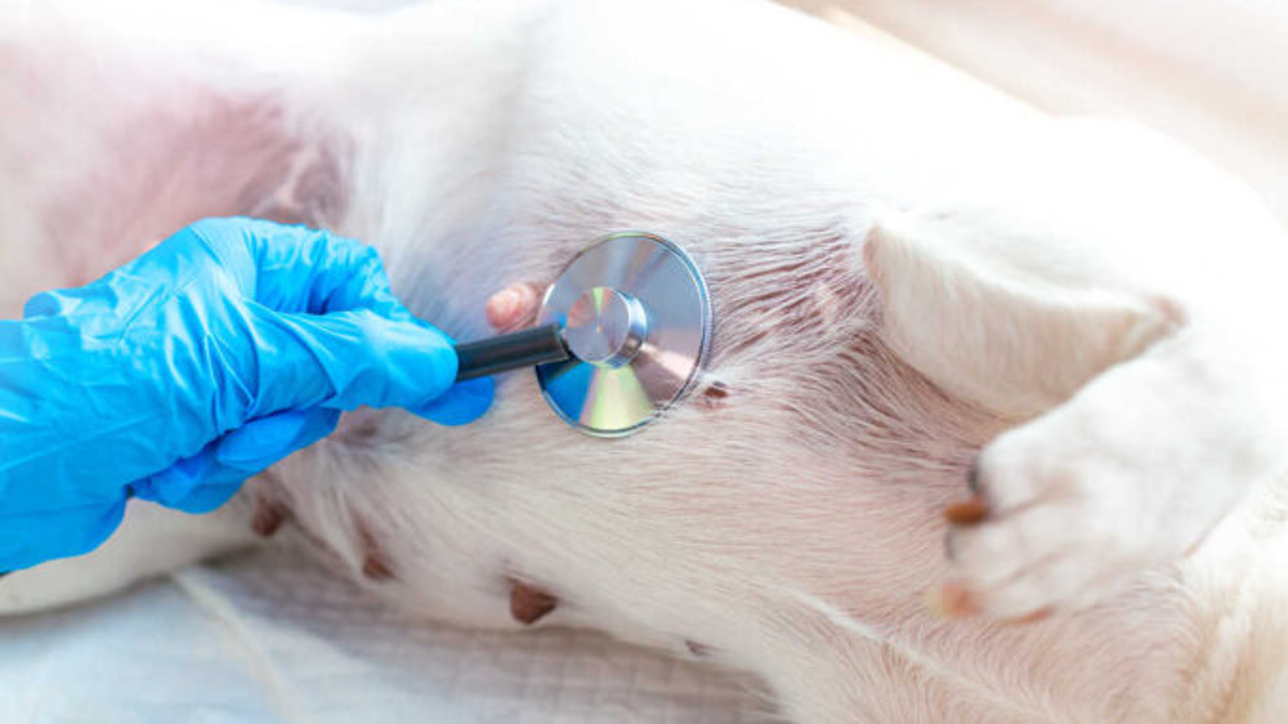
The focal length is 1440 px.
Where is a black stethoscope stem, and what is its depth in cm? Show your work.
Location: (511, 352)
Edges: (458, 363), (563, 341)
Size in pixels = √((563 − 458)² + (363 − 341)²) = 107 px
Real size ≈ 2.6 cm
Depth = focal length × real size / size in pixels = 1440 × 2.6 / 107 = 35.0 cm
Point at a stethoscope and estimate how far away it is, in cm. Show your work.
Location: (610, 335)
Edges: (458, 379), (705, 284)
Size in pixels = √((705 − 458)² + (379 − 284)²) = 265 px
Real size ≈ 6.4 cm
Depth = focal length × real size / size in pixels = 1440 × 6.4 / 265 = 34.8 cm
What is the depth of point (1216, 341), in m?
0.294
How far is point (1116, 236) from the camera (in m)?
0.313
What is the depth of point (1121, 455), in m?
0.282
